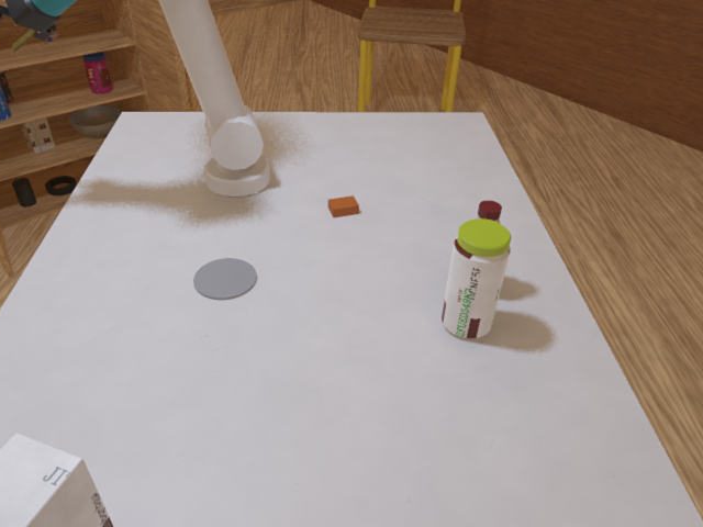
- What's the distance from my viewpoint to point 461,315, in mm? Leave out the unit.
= 746
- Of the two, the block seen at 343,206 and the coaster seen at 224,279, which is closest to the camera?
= coaster
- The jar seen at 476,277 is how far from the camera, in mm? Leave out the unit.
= 702
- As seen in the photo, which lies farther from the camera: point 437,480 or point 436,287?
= point 436,287
